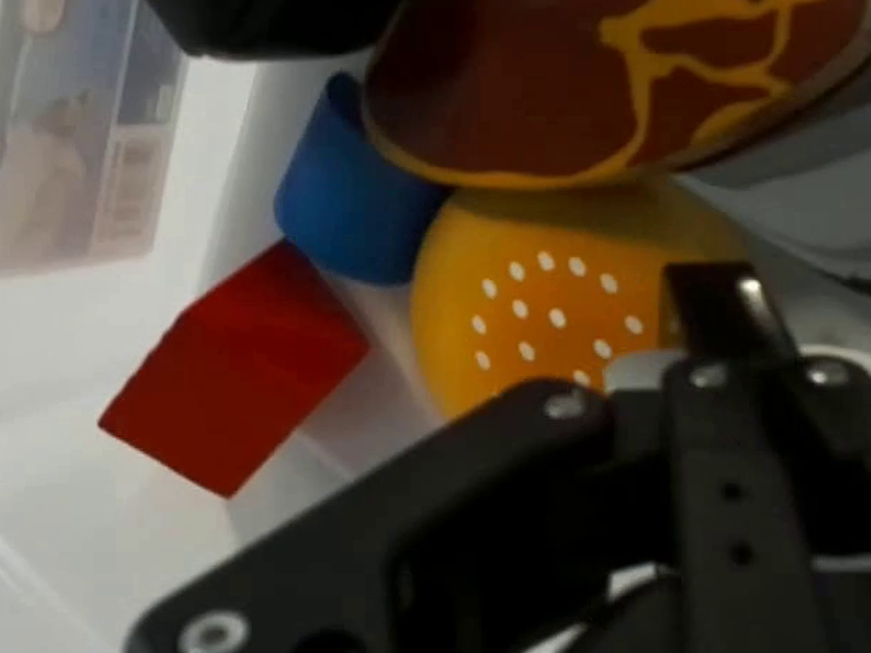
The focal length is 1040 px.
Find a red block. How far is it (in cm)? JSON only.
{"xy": [236, 371], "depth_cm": 20.5}
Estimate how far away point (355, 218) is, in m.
0.196
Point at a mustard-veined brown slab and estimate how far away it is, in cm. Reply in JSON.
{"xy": [550, 17], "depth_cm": 15.8}
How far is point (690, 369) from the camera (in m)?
0.128
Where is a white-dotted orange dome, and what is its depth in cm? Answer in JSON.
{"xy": [538, 301], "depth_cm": 17.2}
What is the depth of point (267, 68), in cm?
23.3
